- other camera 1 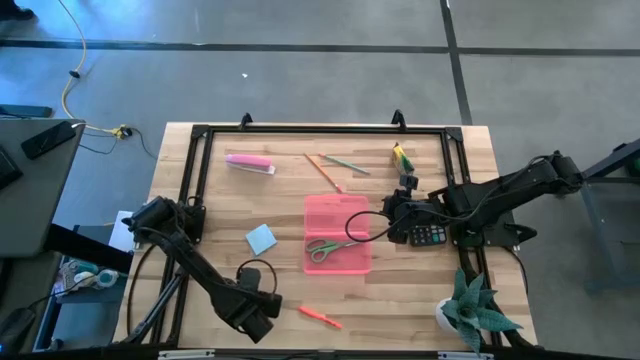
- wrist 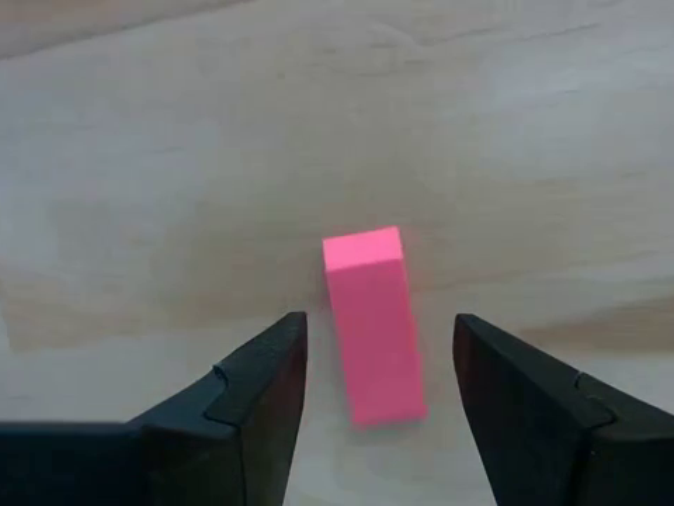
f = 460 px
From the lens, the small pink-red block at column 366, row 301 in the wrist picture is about 11 centimetres away.
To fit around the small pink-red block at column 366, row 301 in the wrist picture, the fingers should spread 2 centimetres.
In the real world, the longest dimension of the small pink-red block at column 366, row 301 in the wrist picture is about 5 centimetres.
